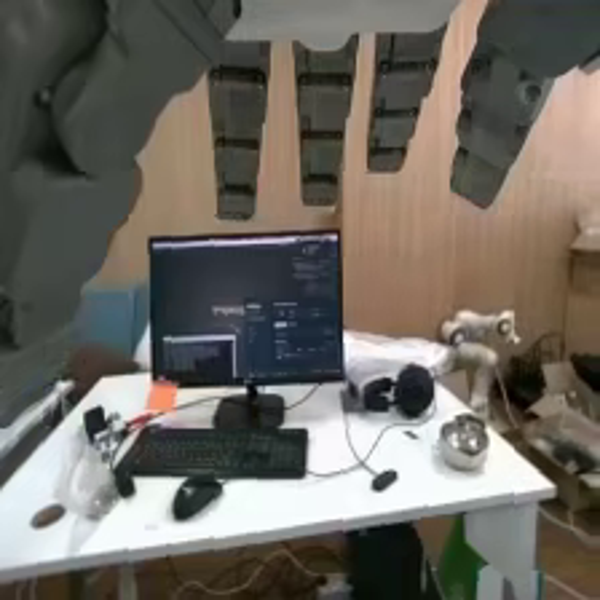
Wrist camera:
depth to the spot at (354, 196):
2.58 metres
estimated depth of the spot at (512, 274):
2.90 metres
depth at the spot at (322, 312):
1.02 metres
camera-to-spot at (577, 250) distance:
2.96 metres
